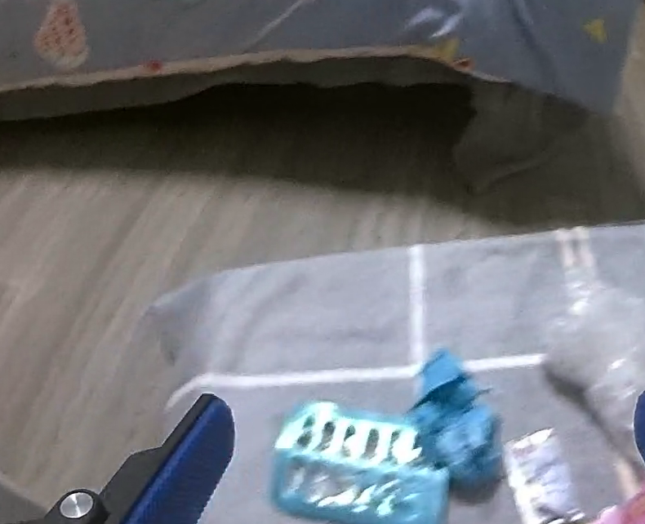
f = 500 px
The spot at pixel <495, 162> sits 74.7 cm from the camera.
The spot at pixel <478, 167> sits 75.4 cm from the camera.
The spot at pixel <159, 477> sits 8.3 cm from the camera.
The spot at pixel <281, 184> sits 82.6 cm from the camera.
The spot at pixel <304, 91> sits 101.9 cm from the camera.
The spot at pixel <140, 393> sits 59.9 cm from the camera.
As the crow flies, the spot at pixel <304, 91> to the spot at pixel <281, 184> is 29.9 cm.
